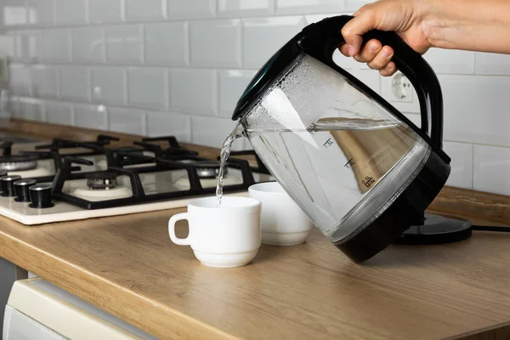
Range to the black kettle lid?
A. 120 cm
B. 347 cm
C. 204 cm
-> A.
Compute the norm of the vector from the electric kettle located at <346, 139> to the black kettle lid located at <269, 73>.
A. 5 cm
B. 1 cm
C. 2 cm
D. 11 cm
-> D.
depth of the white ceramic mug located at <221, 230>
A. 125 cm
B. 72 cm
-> A.
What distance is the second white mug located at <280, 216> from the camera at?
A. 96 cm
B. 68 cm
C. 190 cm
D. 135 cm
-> D.
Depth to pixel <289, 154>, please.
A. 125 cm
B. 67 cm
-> A.
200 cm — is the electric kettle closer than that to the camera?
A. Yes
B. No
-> A.
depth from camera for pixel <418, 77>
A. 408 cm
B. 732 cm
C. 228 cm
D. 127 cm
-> D.
